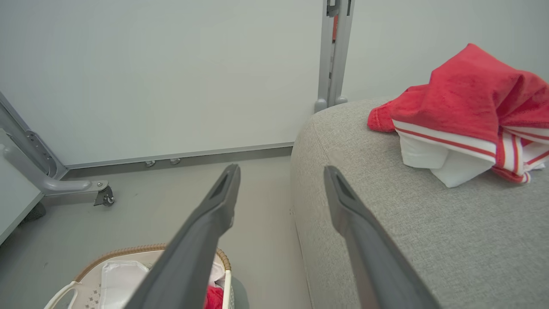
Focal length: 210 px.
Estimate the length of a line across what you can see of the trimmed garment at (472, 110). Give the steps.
Real span: about 12.5 cm
Edges: (437, 178), (499, 60)
Apparent span = sqrt((499 - 437)^2 + (178 - 60)^2) = 133 px
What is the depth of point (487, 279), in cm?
15.3
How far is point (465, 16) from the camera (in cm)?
55.7
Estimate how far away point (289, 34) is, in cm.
56.0
